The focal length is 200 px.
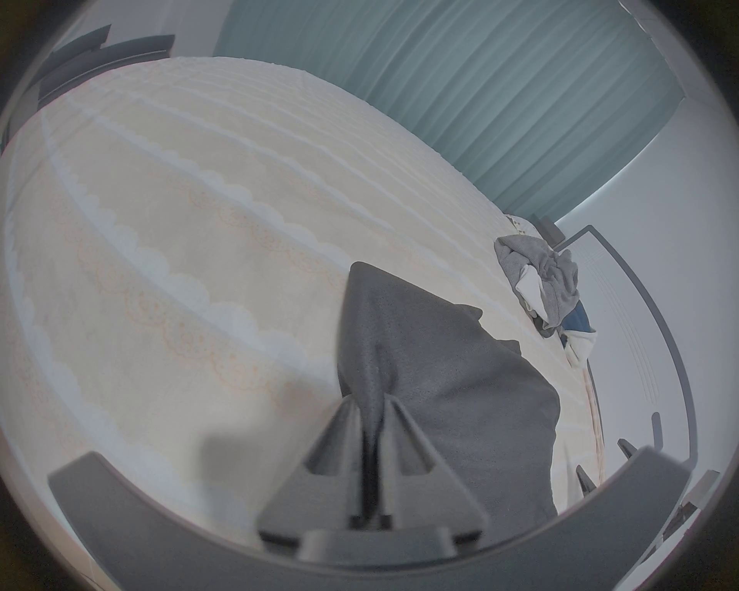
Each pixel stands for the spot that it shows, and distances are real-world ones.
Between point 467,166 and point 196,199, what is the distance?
1.577m

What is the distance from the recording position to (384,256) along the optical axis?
171 mm

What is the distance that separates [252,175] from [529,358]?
41.6 cm

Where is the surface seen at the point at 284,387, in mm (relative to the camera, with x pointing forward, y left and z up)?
(84, 39, -43)

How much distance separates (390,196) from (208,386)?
0.857ft

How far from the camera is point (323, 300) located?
0.392 ft

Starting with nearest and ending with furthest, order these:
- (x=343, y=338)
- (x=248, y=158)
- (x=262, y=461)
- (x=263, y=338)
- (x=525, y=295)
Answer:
(x=262, y=461)
(x=263, y=338)
(x=343, y=338)
(x=248, y=158)
(x=525, y=295)

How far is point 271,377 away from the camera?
8.3 centimetres

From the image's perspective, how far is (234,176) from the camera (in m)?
0.127

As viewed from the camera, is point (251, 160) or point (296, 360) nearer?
point (296, 360)

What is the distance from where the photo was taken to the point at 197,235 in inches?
3.67

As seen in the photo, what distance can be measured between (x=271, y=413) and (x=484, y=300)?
0.851ft

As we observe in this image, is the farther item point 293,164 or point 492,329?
point 492,329

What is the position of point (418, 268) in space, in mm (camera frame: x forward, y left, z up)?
(190, -49, 26)

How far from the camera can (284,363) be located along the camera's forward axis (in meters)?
0.090

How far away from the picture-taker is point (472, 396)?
129 millimetres

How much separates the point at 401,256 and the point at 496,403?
0.156 metres

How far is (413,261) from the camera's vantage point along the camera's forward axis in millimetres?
192

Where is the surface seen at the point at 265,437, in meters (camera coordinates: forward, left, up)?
(0.069, 0.044, -0.061)

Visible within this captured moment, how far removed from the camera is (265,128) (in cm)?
18.6

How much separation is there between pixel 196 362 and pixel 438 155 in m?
1.192

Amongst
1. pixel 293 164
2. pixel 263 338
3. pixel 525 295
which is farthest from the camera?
pixel 525 295

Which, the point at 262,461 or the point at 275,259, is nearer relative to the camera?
the point at 262,461
